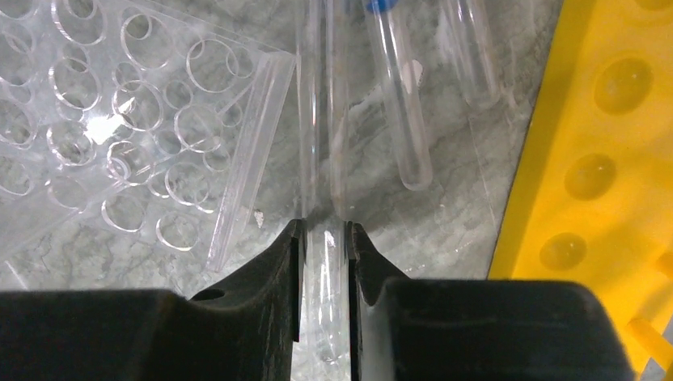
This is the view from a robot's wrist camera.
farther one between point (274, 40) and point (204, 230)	point (204, 230)
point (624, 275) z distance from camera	13.8cm
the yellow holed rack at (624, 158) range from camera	12.1cm
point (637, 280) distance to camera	13.9cm
